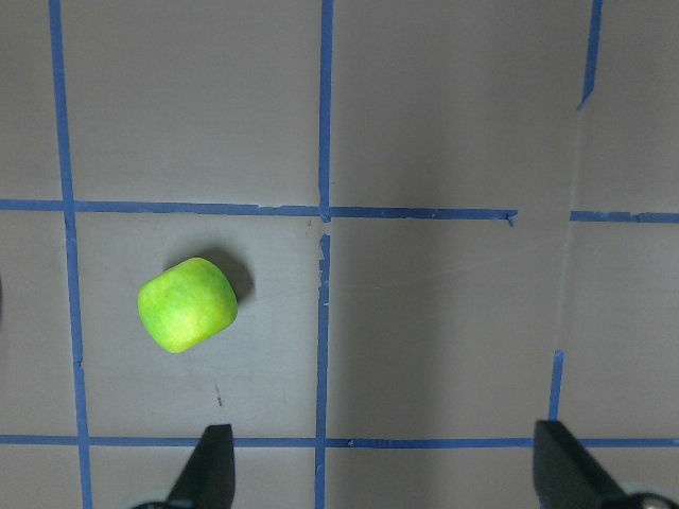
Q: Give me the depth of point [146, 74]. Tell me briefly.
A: It's roughly 44.0 cm from the lens.
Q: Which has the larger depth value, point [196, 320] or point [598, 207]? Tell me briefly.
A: Point [598, 207] is further.
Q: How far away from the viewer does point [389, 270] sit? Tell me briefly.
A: Its depth is about 47.8 cm.
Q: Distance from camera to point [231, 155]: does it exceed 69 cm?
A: no
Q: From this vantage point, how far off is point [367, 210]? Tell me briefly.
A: 46.8 cm.
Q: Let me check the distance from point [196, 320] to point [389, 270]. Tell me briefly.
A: They're about 18.5 cm apart.
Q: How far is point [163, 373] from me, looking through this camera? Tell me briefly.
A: Maybe 49.0 cm.
